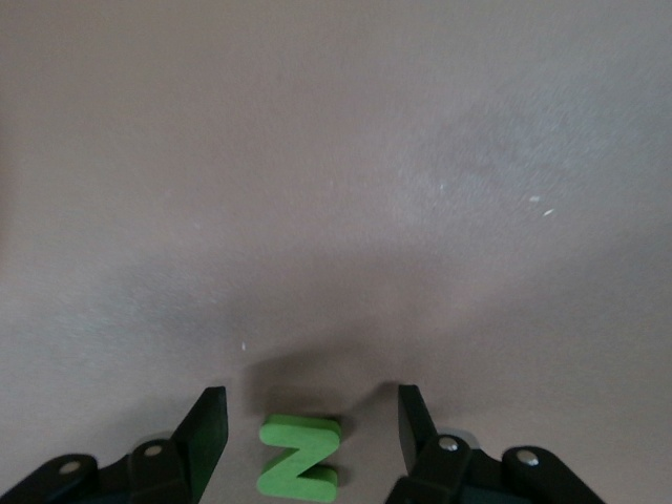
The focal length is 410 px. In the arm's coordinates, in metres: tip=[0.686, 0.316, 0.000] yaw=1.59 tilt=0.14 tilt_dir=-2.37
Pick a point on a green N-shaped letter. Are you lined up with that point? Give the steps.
Green N-shaped letter: pixel (300, 469)
Where the gripper would land: (312, 399)
Error right in the picture ≈ -0.004 m
Error up in the picture ≈ -0.026 m
Picture right, in the arm's axes = (cos(yaw), sin(yaw)) = (cos(1.59), sin(1.59)) = (-0.019, 1.000)
Picture up, in the arm's axes = (-sin(yaw), cos(yaw)) = (-1.000, -0.019)
Move = error right · picture right + error up · picture up = -0.004 · (-0.019, 1.000) + (-0.026) · (-1.000, -0.019) = (0.026, -0.004) m
Target = tip + move = (0.686, 0.316) + (0.026, -0.004) = (0.712, 0.312) m
Distance to move = √(0.026² + (-0.004)²) = 0.026 m
Lined up (within 0.02 m)? 0.026 ≥ 0.02, so no
